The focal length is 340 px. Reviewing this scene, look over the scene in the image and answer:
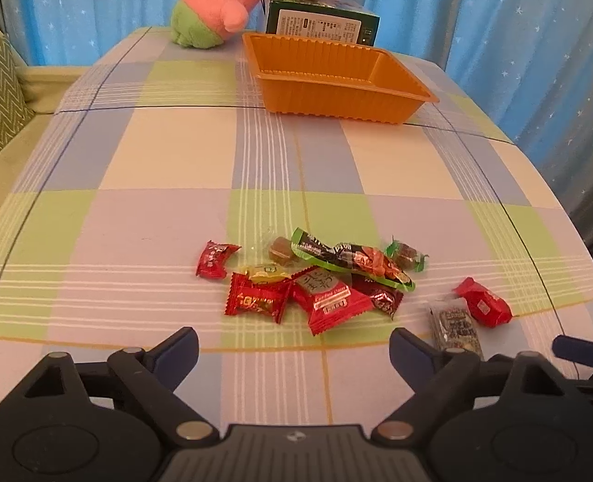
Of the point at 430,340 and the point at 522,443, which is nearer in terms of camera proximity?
the point at 522,443

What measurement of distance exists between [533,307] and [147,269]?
0.403m

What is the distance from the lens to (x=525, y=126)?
95.2 cm

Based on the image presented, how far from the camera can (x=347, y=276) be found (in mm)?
297

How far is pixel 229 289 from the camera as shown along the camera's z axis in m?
0.259

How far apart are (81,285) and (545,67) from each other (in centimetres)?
122.2

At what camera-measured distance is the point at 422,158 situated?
0.458 m

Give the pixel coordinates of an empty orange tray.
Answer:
[336, 77]

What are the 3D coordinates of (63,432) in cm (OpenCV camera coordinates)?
(-4.7, 3.8, 4.9)

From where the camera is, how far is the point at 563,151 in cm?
93.9

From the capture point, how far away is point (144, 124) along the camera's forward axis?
40.5 centimetres

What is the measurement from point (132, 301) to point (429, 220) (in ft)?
1.056

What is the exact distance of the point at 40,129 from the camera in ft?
2.926

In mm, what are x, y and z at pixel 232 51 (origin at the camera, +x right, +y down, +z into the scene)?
(-126, -376, 600)

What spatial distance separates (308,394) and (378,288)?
0.106m

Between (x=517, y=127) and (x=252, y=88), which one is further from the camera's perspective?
(x=517, y=127)

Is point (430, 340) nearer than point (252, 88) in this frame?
Yes

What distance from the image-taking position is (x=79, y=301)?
0.242m
